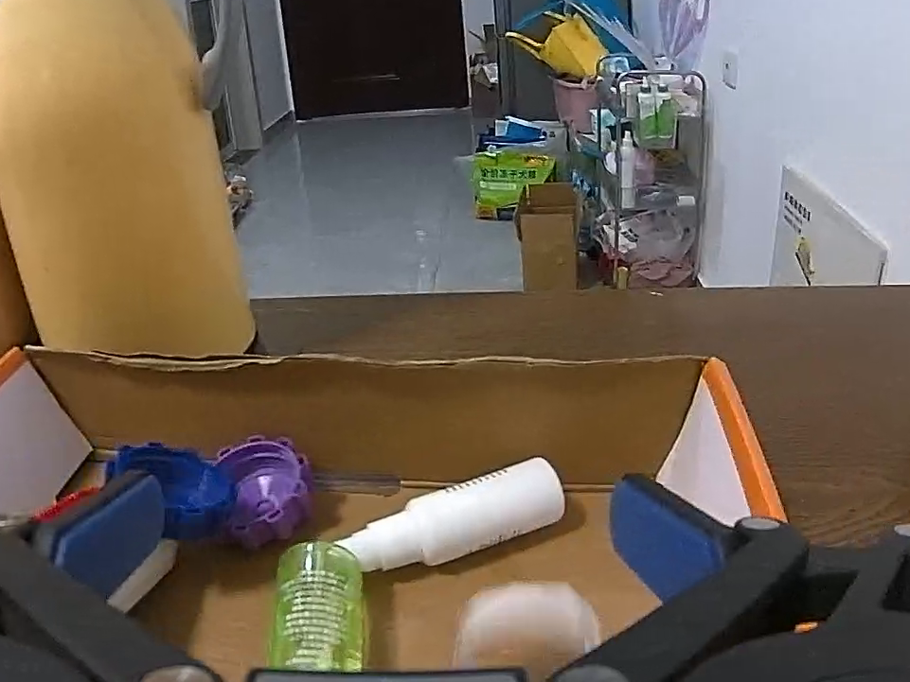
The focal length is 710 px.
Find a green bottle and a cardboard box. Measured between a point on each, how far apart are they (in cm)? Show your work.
Green bottle: at (320, 588), depth ≈ 22.7 cm
Cardboard box: at (546, 217), depth ≈ 195.1 cm
Offset across the image ≈ 59.4 cm
Depth offset = 195.1 - 22.7 = 172.4 cm
Distance = √(offset across the image² + depth offset²) = √(59.4² + 172.4²) = 182.3 cm
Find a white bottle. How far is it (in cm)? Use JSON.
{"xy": [472, 515], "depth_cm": 26.0}
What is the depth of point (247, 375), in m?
0.303
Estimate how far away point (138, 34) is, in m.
0.337
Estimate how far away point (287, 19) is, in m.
4.228
